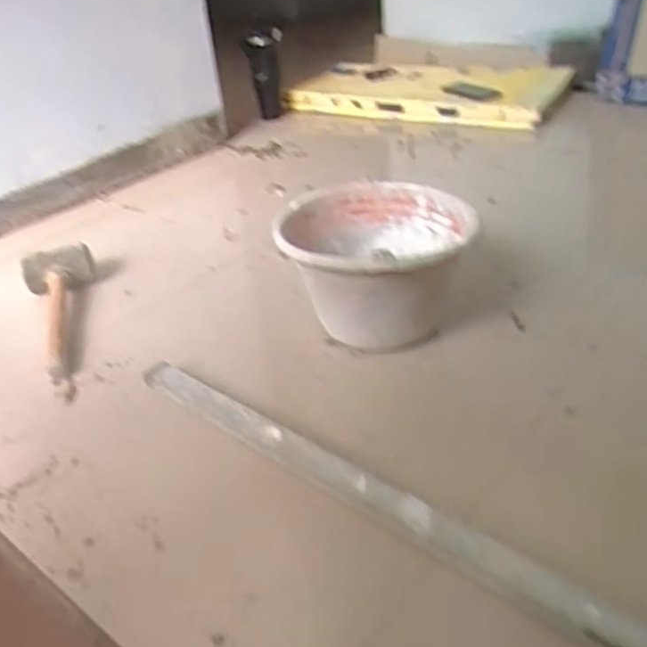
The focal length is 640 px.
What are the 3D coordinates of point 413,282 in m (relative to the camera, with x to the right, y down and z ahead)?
(0.114, -0.053, 0.817)

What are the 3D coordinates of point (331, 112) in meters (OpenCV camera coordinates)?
(0.022, -0.611, 1.867)

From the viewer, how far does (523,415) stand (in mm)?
725

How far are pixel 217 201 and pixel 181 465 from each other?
78.9 cm

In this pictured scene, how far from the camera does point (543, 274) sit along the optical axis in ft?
3.38

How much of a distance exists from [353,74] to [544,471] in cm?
174.9

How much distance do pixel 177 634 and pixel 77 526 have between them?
172 millimetres

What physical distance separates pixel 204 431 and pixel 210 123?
3.412 feet

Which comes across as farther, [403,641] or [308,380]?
[308,380]

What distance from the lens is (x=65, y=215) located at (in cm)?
133.8

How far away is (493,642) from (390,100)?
5.226 ft

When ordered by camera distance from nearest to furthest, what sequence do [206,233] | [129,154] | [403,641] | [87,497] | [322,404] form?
[403,641]
[87,497]
[322,404]
[206,233]
[129,154]

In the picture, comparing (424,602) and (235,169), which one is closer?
(424,602)

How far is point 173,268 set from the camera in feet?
3.67

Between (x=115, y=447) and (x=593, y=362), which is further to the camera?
(x=593, y=362)

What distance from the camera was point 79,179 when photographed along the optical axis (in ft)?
4.39

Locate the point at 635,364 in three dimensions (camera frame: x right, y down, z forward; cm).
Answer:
(38.4, 5.1, 78.7)

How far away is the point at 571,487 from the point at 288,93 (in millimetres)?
1504

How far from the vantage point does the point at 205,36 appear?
140.9 centimetres

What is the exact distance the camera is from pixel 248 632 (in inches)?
20.88

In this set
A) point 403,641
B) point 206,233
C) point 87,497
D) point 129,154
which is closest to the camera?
point 403,641

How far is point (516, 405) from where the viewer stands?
739 millimetres

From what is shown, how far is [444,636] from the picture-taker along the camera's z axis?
505 mm
